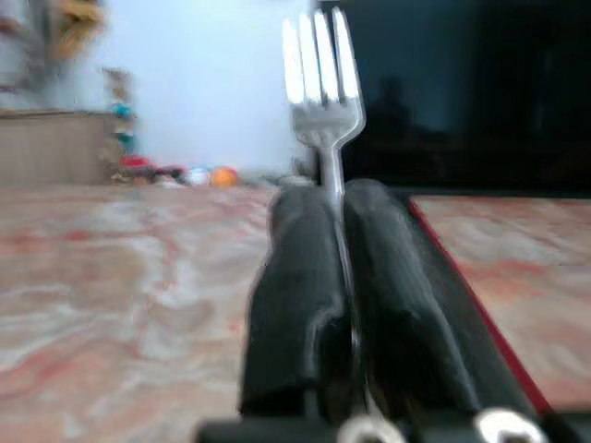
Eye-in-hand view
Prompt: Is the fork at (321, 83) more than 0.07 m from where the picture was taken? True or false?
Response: True.

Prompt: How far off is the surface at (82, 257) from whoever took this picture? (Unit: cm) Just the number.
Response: 53.5

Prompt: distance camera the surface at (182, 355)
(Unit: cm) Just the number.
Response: 32.8

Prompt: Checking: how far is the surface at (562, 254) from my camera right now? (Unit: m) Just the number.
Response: 0.534

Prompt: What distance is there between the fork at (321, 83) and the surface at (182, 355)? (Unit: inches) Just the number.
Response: 11.3

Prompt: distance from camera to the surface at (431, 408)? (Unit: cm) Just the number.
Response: 6.1

